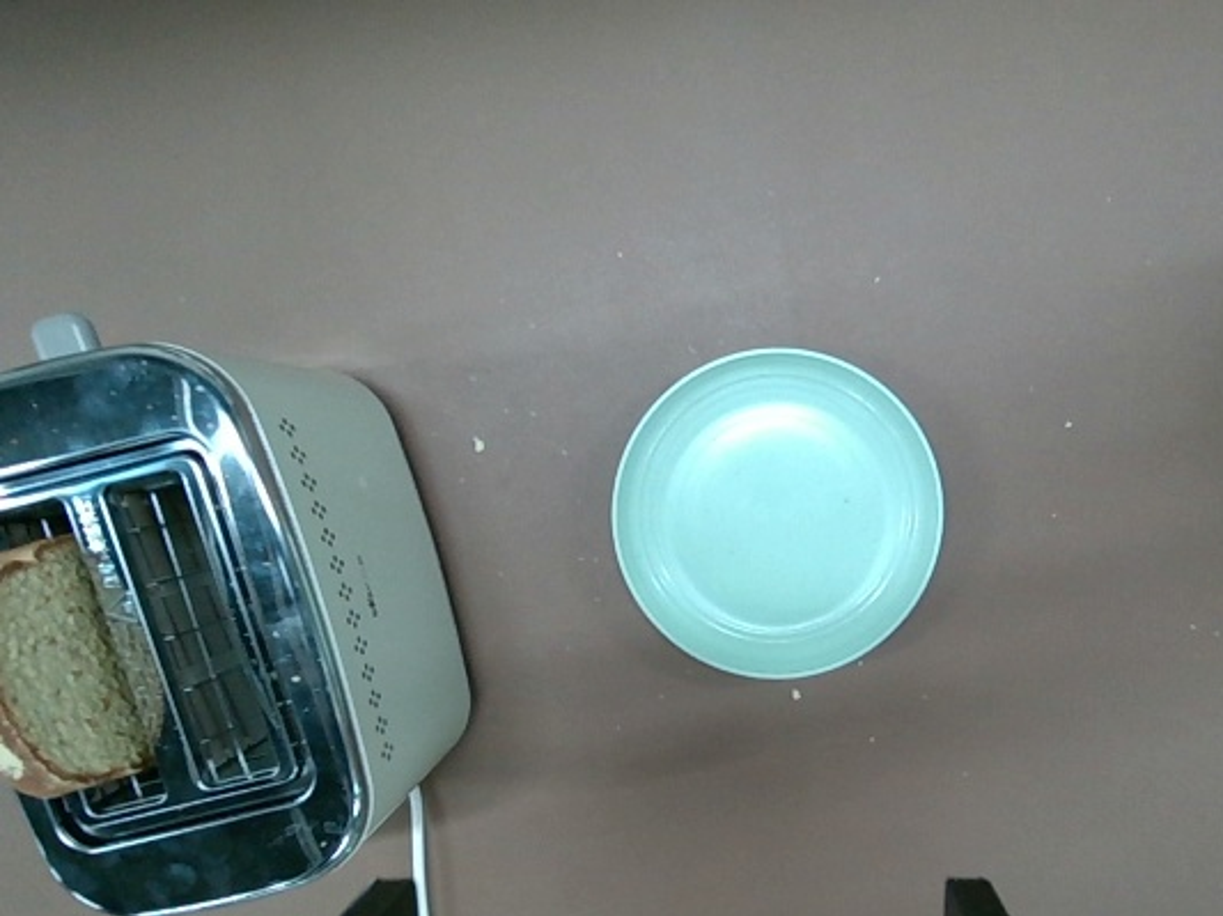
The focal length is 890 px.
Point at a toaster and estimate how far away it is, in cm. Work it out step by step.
Position in the image: (237, 494)
Edge pixels: (213, 356), (257, 893)
Span in the image = √((257 - 213)² + (893 - 356)²) = 539 px
True span ≈ 23.7 cm
Distance from the camera = focal length × true span / span in the image = 890 × 23.7 / 539 = 39.1 cm
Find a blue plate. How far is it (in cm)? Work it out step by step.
Position in the image: (776, 499)
Edge pixels: (613, 513), (941, 513)
Span in the image = 941 - 613 = 328 px
True span ≈ 19.7 cm
Distance from the camera = focal length × true span / span in the image = 890 × 19.7 / 328 = 53.5 cm
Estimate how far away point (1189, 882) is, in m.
0.592
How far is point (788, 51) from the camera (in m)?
0.517
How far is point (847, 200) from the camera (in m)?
0.529
